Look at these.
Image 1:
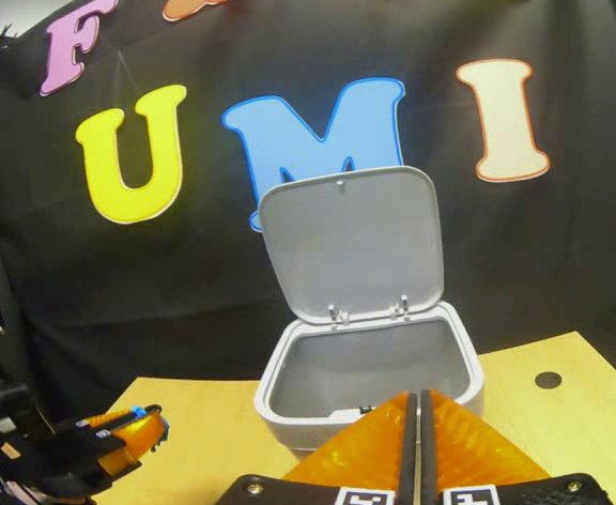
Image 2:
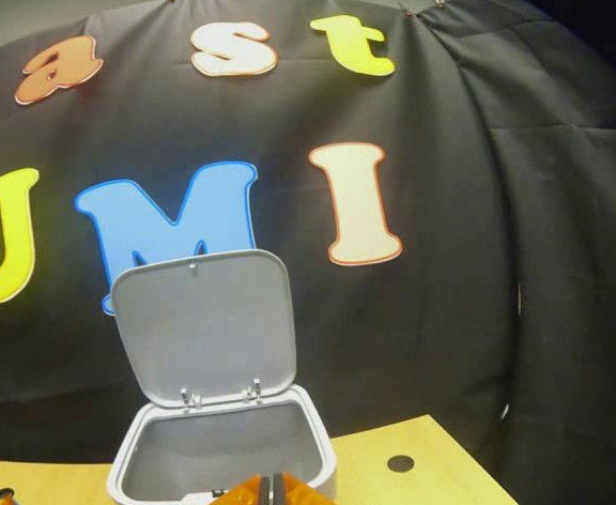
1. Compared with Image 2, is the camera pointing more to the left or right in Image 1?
left
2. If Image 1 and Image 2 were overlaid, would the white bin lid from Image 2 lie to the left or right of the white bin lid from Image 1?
left
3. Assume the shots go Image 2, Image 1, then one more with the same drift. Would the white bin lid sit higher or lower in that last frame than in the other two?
higher
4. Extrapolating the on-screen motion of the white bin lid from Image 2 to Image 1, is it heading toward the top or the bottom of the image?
the top
